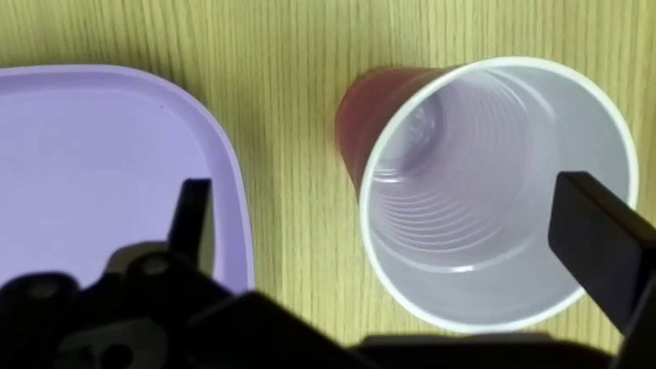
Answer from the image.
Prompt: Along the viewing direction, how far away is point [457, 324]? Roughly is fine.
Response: 0.22 m

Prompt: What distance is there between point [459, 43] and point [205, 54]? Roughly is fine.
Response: 0.13 m

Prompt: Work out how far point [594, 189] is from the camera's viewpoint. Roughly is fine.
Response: 0.15 m

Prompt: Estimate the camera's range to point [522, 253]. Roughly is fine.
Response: 0.25 m

